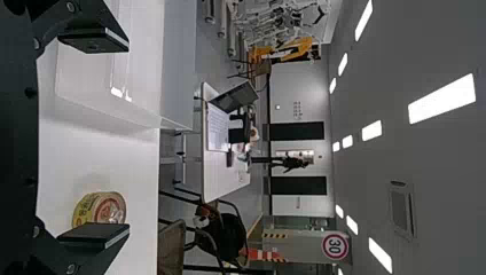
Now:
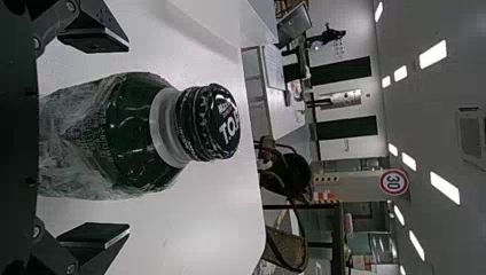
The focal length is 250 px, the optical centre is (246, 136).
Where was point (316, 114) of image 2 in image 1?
[272, 168]
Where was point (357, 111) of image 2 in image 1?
[309, 170]
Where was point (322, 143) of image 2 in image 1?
[275, 198]
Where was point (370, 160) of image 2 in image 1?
[320, 220]
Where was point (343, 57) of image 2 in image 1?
[300, 119]
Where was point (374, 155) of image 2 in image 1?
[322, 215]
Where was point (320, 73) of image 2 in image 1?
[278, 131]
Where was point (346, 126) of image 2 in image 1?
[298, 184]
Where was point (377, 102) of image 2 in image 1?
[328, 164]
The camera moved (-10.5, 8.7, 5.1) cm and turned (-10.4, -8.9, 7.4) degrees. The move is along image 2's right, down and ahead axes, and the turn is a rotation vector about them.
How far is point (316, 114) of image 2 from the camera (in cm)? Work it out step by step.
Match in image 1: (272, 168)
Lens distortion: small
Without the rotation = (272, 168) rotated by (10.4, 8.9, -7.4) degrees = (313, 116)
Disparity in x = 313 - 316 = -3 px, too small to triangulate
Depth ~ 706.0 cm
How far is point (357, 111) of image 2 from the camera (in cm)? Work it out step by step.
Match in image 1: (309, 170)
Lens distortion: small
Without the rotation = (309, 170) rotated by (10.4, 8.9, -7.4) degrees = (353, 114)
Disparity in x = 353 - 357 = -4 px, too small to triangulate
Depth ~ 680.8 cm
